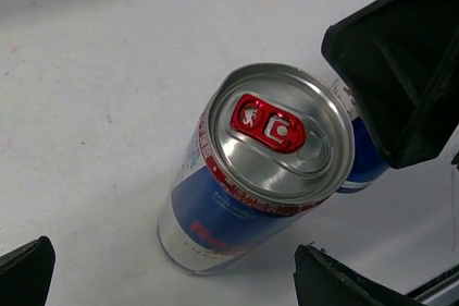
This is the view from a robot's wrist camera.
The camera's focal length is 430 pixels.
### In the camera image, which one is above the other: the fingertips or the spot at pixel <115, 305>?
The fingertips.

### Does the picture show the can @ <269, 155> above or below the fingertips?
Above.

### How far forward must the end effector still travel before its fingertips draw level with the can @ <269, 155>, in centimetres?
1.9 centimetres.

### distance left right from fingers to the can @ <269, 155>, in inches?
1.3 inches to the right.

